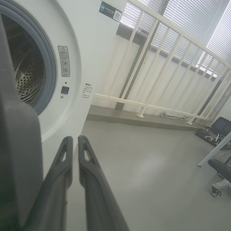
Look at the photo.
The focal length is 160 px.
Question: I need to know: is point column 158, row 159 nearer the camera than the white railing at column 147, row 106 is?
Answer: yes

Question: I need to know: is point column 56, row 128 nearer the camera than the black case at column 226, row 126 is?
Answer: yes

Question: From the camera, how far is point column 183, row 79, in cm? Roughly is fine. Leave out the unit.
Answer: 212

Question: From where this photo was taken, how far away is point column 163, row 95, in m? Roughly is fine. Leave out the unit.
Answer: 2.06

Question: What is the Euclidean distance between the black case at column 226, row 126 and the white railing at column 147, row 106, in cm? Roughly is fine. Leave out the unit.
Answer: 127

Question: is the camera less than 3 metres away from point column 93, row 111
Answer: yes

